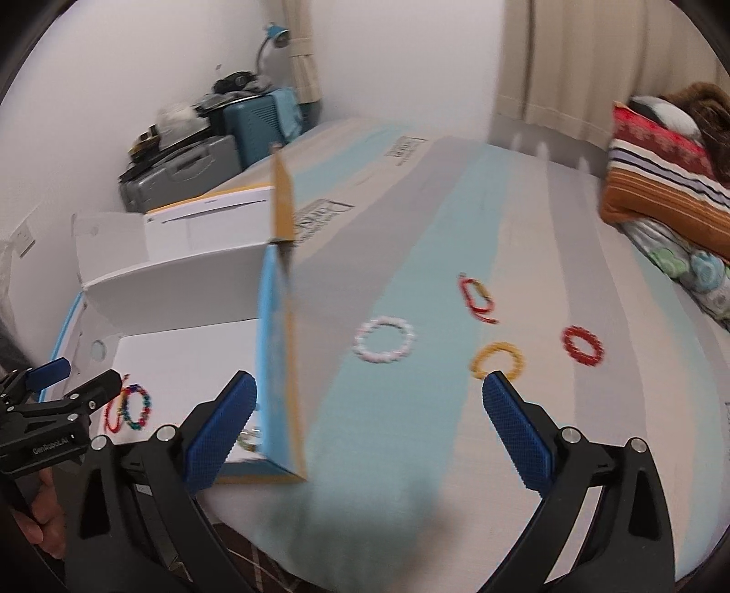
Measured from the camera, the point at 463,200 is 65.7 centimetres away.
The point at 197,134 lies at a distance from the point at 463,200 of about 94.7 centimetres.
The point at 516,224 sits 58.4 centimetres from the camera.
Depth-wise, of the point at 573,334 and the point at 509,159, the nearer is the point at 573,334.
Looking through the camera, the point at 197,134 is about 75.6 centimetres away.
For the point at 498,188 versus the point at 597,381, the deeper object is the point at 498,188.
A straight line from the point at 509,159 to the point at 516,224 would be 47.6 centimetres long.
